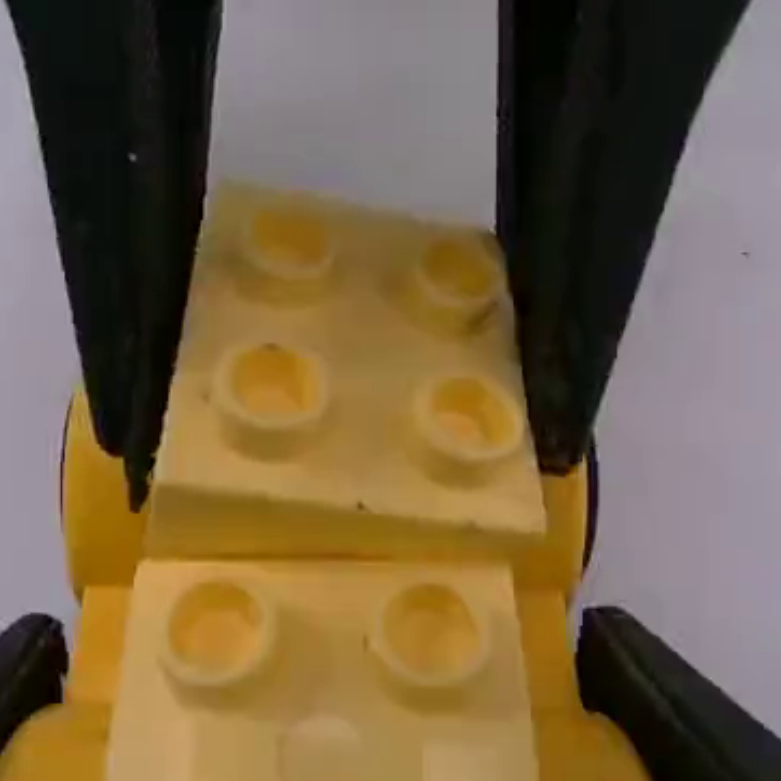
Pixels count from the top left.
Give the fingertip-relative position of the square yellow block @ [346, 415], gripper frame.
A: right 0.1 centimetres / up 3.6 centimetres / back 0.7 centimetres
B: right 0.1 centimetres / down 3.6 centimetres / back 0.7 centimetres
A: right 0.1 centimetres / up 3.6 centimetres / back 0.7 centimetres
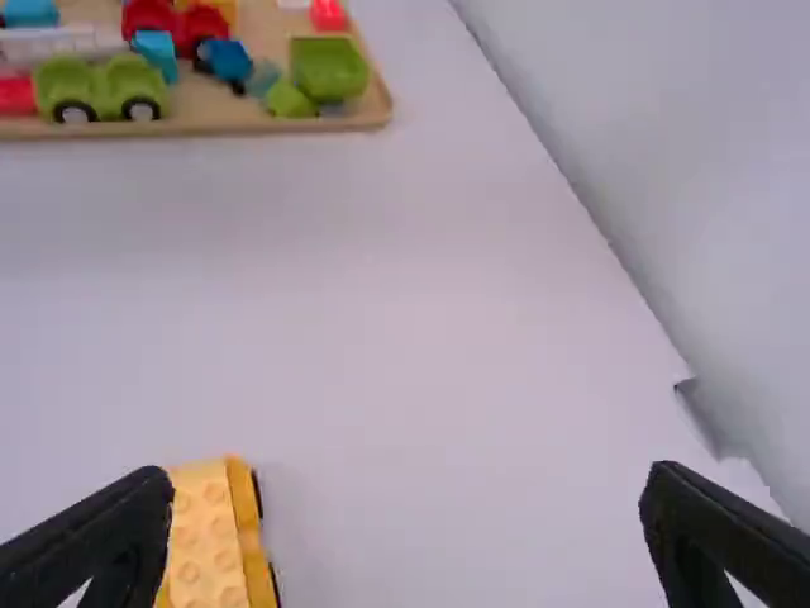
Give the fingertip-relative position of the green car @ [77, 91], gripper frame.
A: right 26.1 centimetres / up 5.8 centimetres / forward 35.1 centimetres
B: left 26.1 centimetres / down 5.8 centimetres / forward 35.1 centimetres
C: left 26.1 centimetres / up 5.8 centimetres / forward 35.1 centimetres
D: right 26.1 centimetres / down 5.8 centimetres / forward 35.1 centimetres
C: left 26.1 centimetres / up 5.8 centimetres / forward 35.1 centimetres
